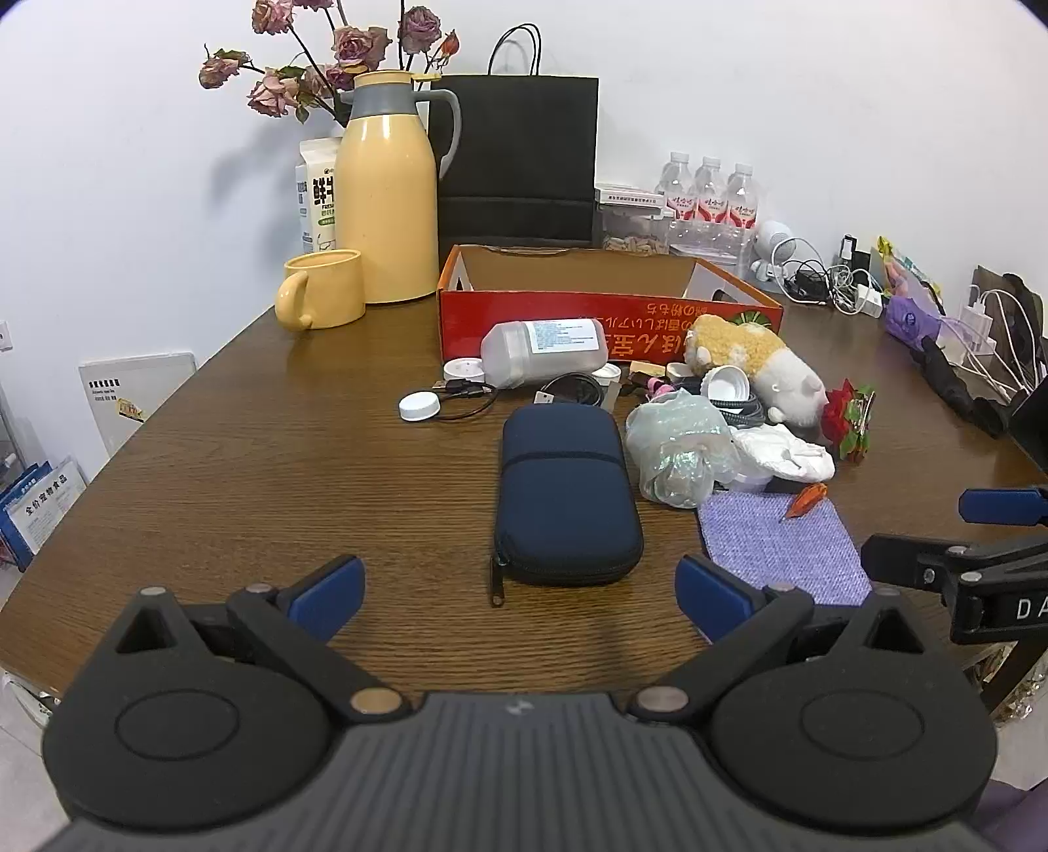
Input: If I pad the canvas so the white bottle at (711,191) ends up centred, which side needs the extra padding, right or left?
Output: Right.
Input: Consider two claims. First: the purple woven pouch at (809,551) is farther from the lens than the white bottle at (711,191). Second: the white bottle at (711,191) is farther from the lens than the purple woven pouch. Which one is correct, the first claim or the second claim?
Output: The second claim.
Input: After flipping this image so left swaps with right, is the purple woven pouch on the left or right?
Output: Left.
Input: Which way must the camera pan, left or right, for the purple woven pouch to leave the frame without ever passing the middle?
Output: Left.
